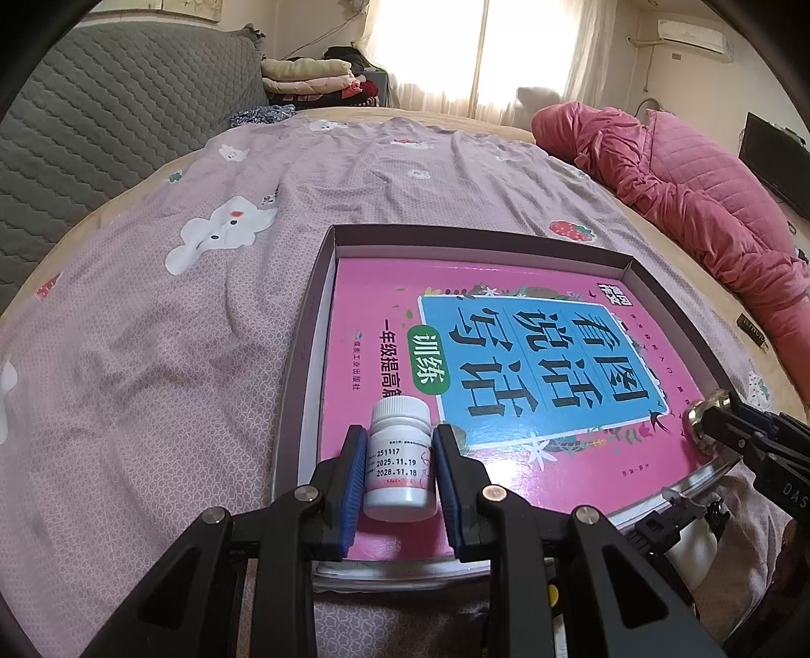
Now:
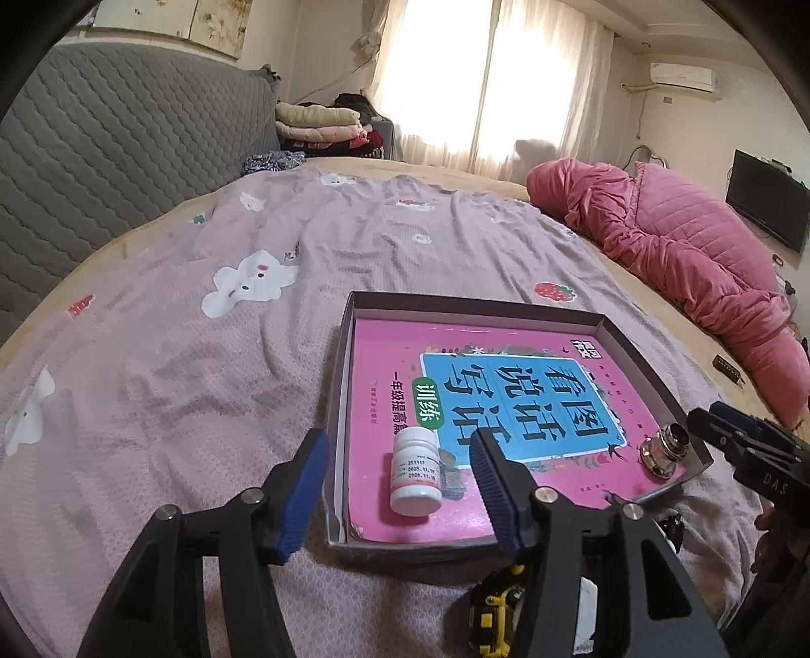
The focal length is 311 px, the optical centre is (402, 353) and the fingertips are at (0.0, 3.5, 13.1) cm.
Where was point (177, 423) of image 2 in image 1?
[131, 403]
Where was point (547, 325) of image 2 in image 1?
[569, 265]
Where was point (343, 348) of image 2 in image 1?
[318, 293]
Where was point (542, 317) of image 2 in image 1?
[563, 254]
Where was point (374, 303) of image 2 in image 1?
[360, 238]
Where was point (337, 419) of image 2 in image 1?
[303, 387]
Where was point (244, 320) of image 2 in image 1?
[208, 272]
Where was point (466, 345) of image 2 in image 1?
[475, 285]
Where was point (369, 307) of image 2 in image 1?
[354, 243]
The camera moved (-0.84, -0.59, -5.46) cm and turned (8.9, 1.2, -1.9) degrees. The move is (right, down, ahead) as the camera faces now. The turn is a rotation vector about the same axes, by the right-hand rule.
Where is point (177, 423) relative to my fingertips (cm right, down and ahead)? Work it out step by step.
In image 1: (131, 403)
Lens distortion: too large to triangulate
Depth by eye: about 17.9 cm
Right of the camera: about -16.3 cm
Down from the camera: about 5.1 cm
Offset = (right, down, depth) - fingertips = (-16.3, 5.1, 17.9) - (0.0, 3.5, 13.1) = (-16.3, 1.6, 4.8) cm
Between the fingers? no
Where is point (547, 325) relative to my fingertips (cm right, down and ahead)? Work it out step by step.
In image 1: (569, 265)
Lens distortion: too large to triangulate
Depth by eye: about 32.3 cm
Right of the camera: about 16.3 cm
Down from the camera: about -3.2 cm
Offset = (right, down, depth) - fingertips = (16.3, -3.2, 32.3) - (0.0, 3.5, 13.1) = (16.3, -6.7, 19.2) cm
Between the fingers? no
